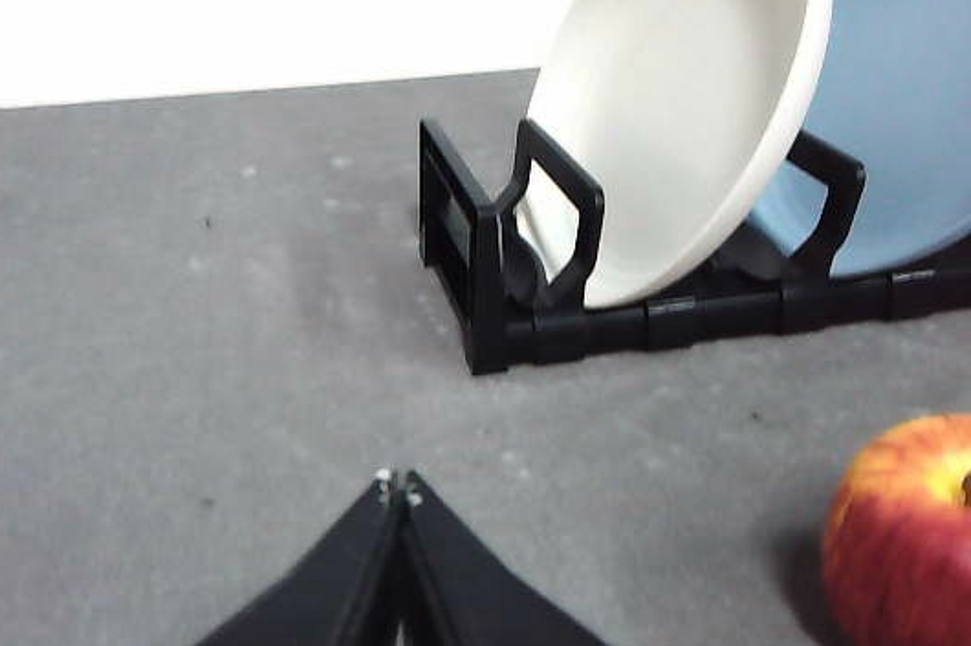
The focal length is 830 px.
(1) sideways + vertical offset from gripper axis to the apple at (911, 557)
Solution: The gripper should go 5.1 inches right and 2.2 inches down.
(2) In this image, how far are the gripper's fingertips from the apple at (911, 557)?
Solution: Something like 6.2 inches.
